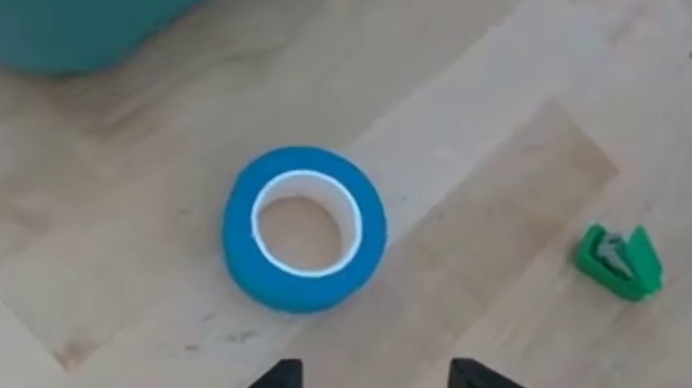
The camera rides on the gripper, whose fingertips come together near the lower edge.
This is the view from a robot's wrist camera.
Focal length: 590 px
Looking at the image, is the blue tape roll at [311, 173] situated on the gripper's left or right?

left

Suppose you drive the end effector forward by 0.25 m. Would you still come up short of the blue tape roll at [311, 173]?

nope

